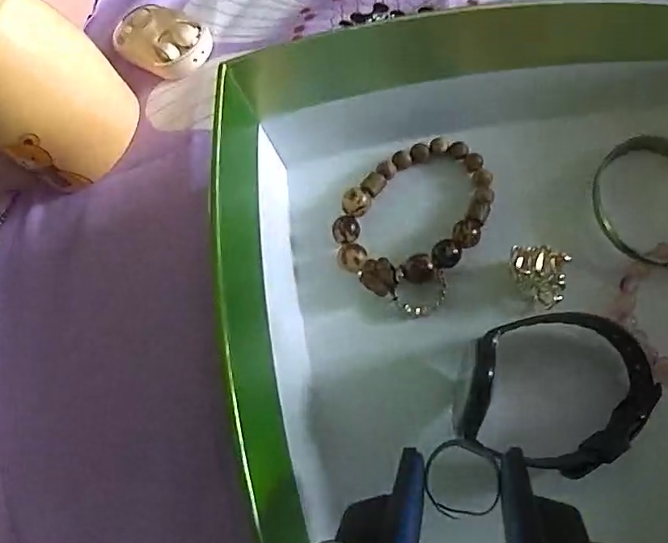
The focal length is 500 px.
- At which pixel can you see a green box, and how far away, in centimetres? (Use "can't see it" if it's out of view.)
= (234, 277), 13.4 centimetres
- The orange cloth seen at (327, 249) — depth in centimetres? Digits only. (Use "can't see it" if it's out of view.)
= can't see it
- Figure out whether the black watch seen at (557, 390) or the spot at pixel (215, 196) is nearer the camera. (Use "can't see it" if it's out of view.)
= spot at pixel (215, 196)
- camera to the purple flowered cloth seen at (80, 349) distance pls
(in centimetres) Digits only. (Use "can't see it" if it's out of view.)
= 21.8
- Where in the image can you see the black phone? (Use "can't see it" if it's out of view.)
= can't see it
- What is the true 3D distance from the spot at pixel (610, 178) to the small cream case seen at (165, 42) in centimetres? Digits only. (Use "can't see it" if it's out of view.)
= 24.0
